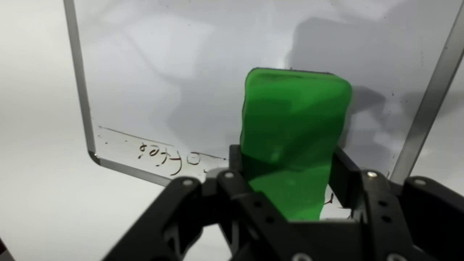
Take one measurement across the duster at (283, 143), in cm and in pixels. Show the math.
Real span ~ 5.3 cm
Endpoints: (240, 139), (334, 149)
Span in pixels = sqrt((334 - 240)**2 + (149 - 139)**2) = 95 px
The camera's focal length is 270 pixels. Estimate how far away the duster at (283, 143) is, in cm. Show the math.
Depth = focal length * real span / span in pixels = 270 * 5.3 / 95 = 15.1 cm
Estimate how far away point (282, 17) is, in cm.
22.2
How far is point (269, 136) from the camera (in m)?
0.15
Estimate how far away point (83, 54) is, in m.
0.30
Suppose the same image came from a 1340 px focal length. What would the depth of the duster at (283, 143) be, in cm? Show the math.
Depth = focal length * real span / span in pixels = 1340 * 5.3 / 95 = 74.8 cm
